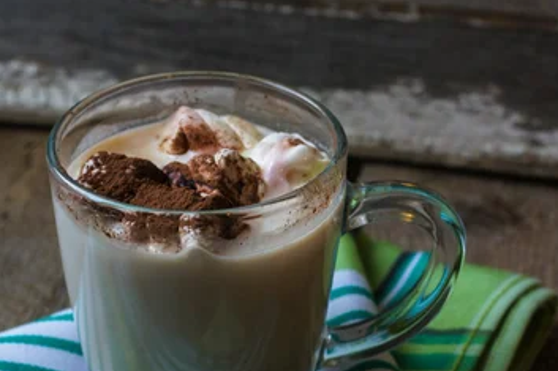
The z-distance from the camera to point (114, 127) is 475 millimetres.
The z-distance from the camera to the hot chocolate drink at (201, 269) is 418 millimetres.
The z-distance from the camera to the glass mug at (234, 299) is 426 millimetres.
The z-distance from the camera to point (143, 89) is 479 millimetres.
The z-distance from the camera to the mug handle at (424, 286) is 476 millimetres.
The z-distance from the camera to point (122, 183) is 425 millimetres.
